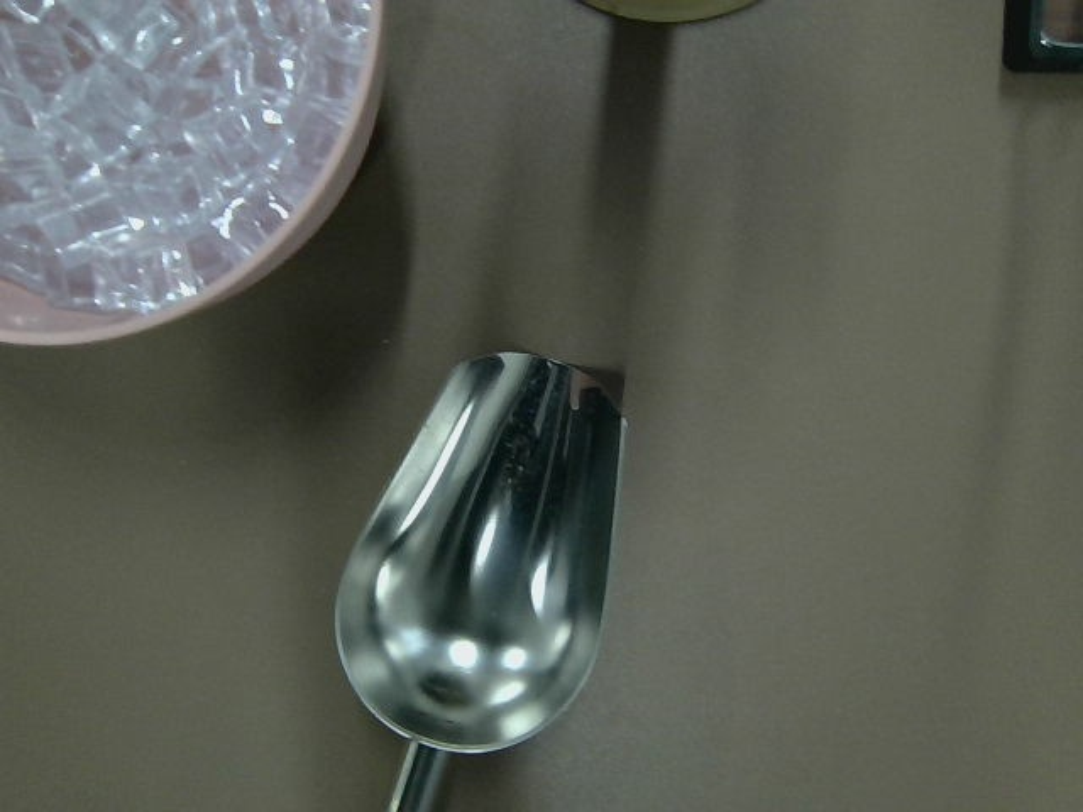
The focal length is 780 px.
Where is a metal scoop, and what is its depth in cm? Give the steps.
Position in the image: (481, 560)
Edges: (452, 753), (500, 354)
Size in pixels = √((500 − 452)² + (753 − 354)²) = 402 px
Real size ≈ 14.9 cm
Depth = focal length × real size / size in pixels = 780 × 14.9 / 402 = 28.9 cm
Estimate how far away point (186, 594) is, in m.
0.33
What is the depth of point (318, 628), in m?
0.33
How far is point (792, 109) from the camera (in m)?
0.31
